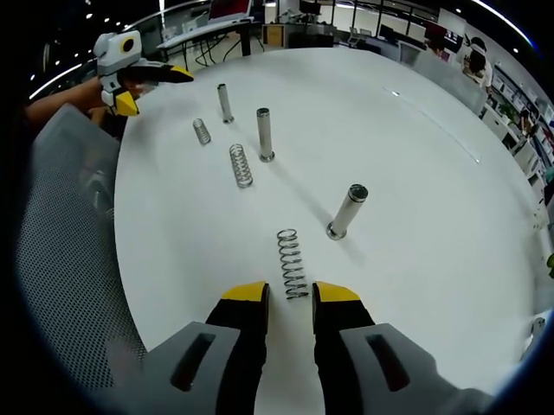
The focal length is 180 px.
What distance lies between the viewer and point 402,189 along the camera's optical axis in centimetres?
16.9

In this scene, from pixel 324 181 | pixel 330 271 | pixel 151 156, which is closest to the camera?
pixel 330 271

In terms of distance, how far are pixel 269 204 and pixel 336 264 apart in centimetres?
7.5

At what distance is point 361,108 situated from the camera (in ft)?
0.854

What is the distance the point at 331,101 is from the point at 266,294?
0.297 m

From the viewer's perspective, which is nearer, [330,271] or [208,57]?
[330,271]

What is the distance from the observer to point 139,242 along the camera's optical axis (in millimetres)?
138

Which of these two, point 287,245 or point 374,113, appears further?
point 374,113

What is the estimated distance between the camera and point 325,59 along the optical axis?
1.505 feet

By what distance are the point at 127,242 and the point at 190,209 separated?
8.5cm

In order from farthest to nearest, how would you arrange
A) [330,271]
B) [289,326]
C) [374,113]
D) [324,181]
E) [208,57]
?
[208,57], [374,113], [324,181], [330,271], [289,326]

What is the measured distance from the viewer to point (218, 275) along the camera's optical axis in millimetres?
127

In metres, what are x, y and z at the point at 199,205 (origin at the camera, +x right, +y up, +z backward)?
(-0.079, -0.001, -0.160)

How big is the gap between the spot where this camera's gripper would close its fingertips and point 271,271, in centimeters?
1.8

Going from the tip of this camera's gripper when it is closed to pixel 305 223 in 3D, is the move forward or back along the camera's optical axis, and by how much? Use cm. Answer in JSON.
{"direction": "forward", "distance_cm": 2.5}

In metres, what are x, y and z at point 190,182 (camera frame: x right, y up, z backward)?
(-0.099, 0.022, -0.175)

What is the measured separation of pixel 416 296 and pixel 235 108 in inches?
12.99

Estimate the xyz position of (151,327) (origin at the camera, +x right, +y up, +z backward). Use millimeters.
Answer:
(-112, -104, -97)

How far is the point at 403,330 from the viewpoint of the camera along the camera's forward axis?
0.097 meters

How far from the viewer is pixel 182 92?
0.324 m

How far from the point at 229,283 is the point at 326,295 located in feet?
0.239

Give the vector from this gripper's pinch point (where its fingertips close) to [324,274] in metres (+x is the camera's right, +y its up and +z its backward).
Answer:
(0.026, 0.009, -0.002)

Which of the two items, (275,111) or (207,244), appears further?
(275,111)

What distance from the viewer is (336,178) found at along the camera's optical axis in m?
0.176

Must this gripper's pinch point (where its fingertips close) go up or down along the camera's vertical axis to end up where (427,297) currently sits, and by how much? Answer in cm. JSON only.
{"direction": "down", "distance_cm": 2.1}

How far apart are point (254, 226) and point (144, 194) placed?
0.142m

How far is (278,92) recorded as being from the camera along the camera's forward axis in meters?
0.283
